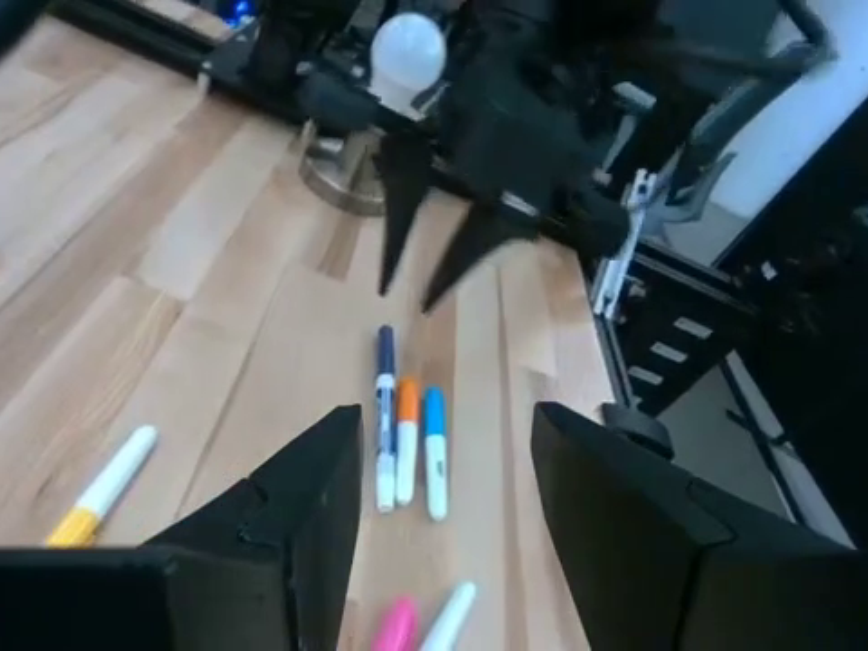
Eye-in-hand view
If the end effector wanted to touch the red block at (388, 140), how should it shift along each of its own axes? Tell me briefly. I don't see any red block in this image.
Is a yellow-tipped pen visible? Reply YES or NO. YES
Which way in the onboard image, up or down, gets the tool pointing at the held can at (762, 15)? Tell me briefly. No held can in view, so I can't say.
